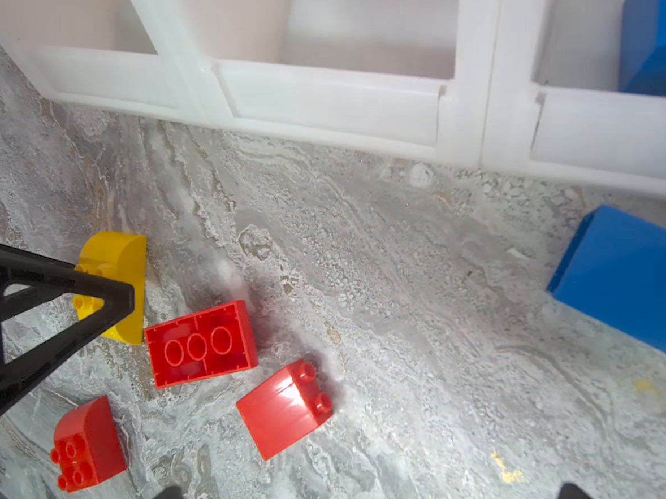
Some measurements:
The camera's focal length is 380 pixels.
Question: Suppose the gripper picks items starting from the bottom of the frame and working up. Which of the red lego at 286,407 or the blue lego at 637,276 does it pick first?
[A] the blue lego [B] the red lego
Answer: [B]

Question: To approach the red lego at 286,407 from the side away from the blue lego at 637,276, do I come in from the right or left, in the camera view?
[A] left [B] right
Answer: [A]

Question: For an observer way out past the blue lego at 637,276 and the red lego at 286,407, facing the camera, which would be the background object, the blue lego at 637,276 or the red lego at 286,407?
[A] the red lego [B] the blue lego
Answer: [B]

Question: Would moving the gripper rightward in the image take it from the red lego at 286,407 toward the blue lego at 637,276?
[A] no [B] yes
Answer: [B]

